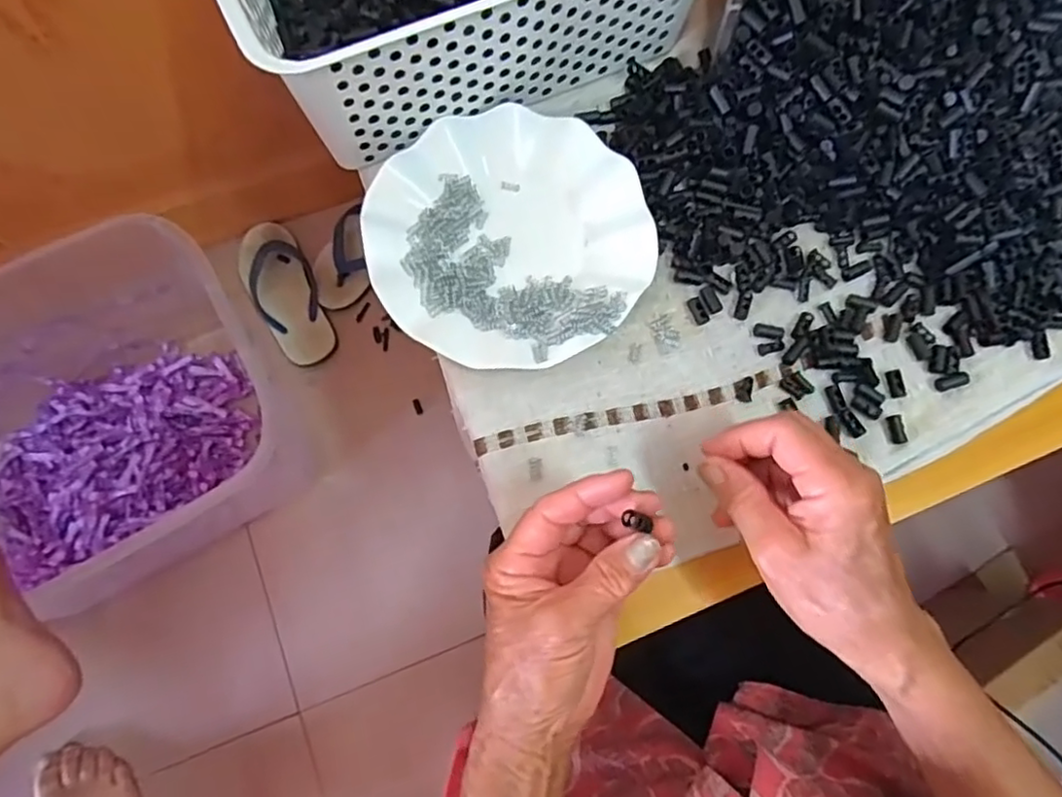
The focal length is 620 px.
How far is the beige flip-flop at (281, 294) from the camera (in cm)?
93.1
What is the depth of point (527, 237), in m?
0.405
